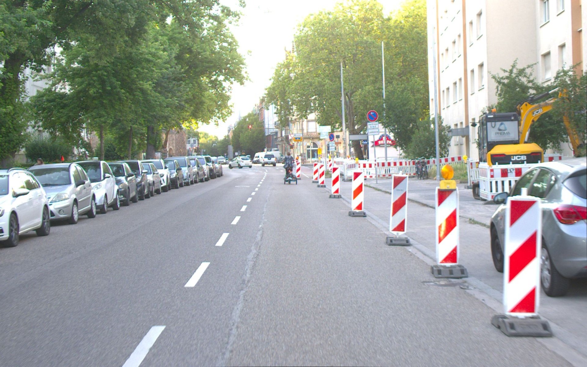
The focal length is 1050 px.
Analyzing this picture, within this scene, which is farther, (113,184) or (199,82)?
(199,82)

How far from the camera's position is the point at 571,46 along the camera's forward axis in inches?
1877

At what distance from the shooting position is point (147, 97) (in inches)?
2242

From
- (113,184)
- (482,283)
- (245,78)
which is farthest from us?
(245,78)

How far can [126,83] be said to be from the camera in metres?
54.9

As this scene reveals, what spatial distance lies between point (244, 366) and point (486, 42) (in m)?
51.5

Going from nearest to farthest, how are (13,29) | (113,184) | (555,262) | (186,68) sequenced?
(555,262), (113,184), (13,29), (186,68)

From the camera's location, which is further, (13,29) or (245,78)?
(245,78)

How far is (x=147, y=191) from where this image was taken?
3741cm

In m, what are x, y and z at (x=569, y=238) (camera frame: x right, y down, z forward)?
(2.92, 0.61, 11.01)

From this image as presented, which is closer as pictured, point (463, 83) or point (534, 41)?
point (534, 41)

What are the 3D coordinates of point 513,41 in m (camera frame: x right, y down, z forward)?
(11.26, -6.98, 53.12)

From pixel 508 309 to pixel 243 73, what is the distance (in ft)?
227

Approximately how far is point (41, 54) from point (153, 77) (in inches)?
831

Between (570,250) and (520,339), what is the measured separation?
2314 millimetres

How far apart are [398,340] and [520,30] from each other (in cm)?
4622

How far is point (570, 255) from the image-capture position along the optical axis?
10.9 meters

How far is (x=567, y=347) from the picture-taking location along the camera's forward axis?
345 inches

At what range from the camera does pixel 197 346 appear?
28.3 ft

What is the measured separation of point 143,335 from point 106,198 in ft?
69.0

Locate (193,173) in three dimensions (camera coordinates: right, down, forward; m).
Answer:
(-5.30, -0.34, 56.69)

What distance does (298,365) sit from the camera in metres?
7.91

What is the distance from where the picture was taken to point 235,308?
10949 mm
